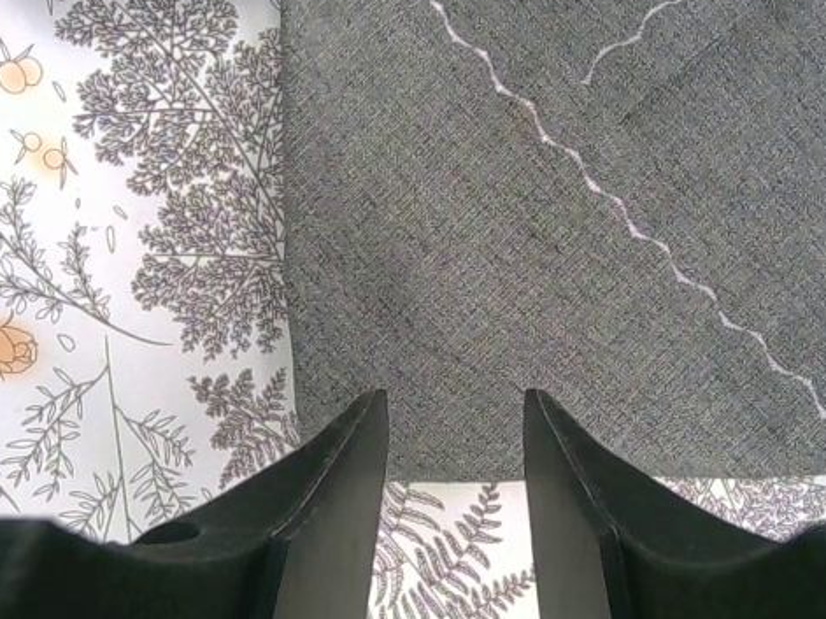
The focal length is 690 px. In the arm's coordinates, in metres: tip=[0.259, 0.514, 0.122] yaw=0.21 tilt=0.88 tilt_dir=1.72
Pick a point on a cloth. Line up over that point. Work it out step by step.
Cloth: pixel (660, 160)
Spot straight below the gripper: (436, 375)
Offset right in the picture: about 0.080 m
Offset up in the picture: about 0.078 m
Picture right, in the arm's axes = (cos(yaw), sin(yaw)) = (cos(0.21), sin(0.21)) = (0.978, 0.208)
Picture up, in the arm's axes = (-sin(yaw), cos(yaw)) = (-0.208, 0.978)
Move = offset right * picture right + offset up * picture up = 0.080 * (0.978, 0.208) + 0.078 * (-0.208, 0.978) = (0.062, 0.093) m
Target = tip + move = (0.259, 0.514) + (0.062, 0.093) = (0.321, 0.607) m
Distance to move = sqrt(0.062^2 + 0.093^2) = 0.112 m
Lined up before moving (within 0.02 m)? 0.112 >= 0.02, so no
